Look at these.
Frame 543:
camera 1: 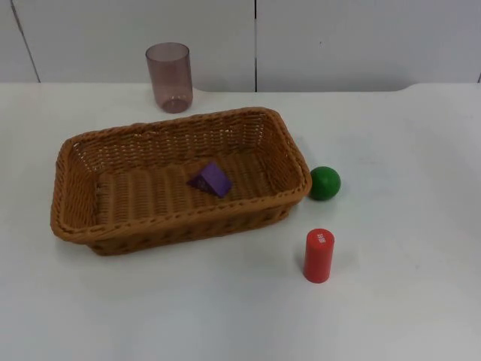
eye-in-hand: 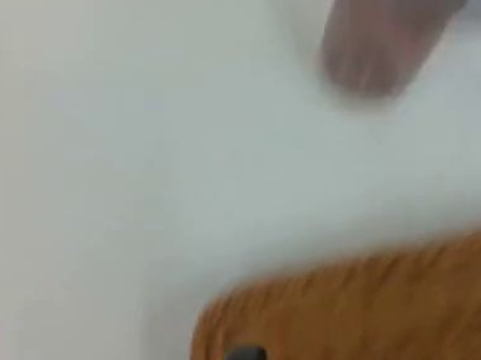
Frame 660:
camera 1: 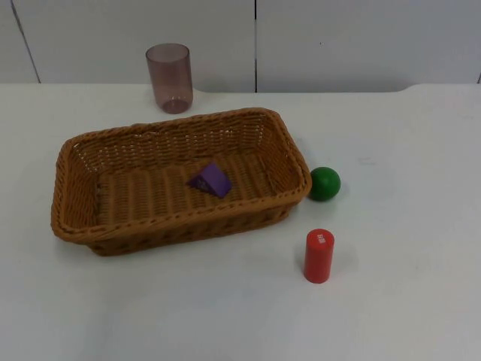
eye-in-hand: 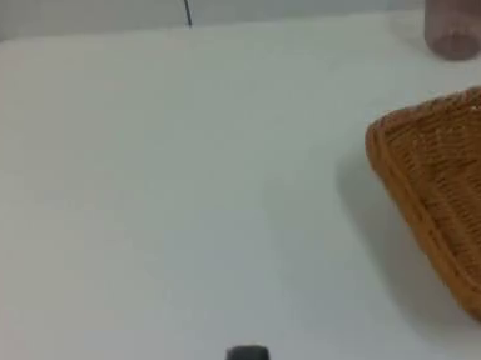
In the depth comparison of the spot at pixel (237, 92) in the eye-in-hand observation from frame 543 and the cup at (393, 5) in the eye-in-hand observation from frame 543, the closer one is the cup at (393, 5) in the eye-in-hand observation from frame 543.
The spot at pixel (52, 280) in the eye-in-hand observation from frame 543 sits 42.5 centimeters from the camera.
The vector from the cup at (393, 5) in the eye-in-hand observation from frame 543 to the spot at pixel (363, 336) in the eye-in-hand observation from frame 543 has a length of 18.8 centimeters.
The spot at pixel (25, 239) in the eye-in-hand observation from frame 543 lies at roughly 43.4 centimeters from the camera.
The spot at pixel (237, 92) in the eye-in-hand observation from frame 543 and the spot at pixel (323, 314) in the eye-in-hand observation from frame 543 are 17.0 centimeters apart.
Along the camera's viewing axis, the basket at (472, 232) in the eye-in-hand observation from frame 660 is 55.8 centimeters out.
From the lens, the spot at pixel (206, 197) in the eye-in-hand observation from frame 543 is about 46.3 centimeters away.
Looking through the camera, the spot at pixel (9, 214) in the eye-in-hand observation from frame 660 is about 63.3 centimeters away.
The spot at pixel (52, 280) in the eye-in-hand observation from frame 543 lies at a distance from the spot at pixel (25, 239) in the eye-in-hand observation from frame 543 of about 2.9 centimeters.
